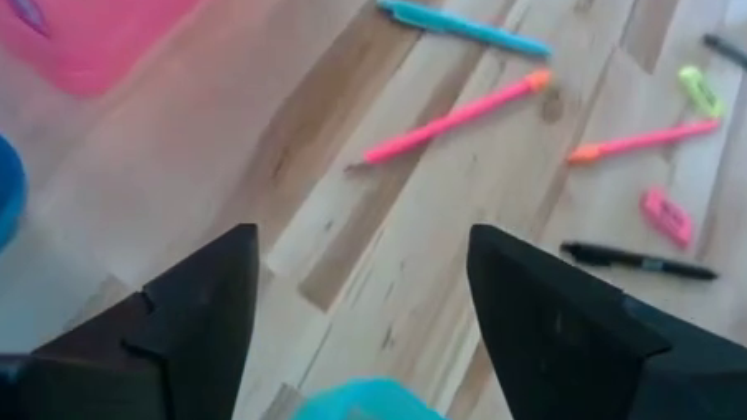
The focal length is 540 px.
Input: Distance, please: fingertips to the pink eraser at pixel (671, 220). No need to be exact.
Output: The pink eraser at pixel (671, 220) is 38 centimetres away.
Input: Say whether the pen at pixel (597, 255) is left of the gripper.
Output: nope
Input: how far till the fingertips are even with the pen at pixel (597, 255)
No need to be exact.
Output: Approximately 22 centimetres.
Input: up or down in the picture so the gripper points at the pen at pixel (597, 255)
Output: Nudge it down.
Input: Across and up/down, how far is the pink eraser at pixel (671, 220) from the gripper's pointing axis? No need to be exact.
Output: Aligning the claw with the pink eraser at pixel (671, 220) in gripper coordinates takes 25 centimetres right and 12 centimetres down.
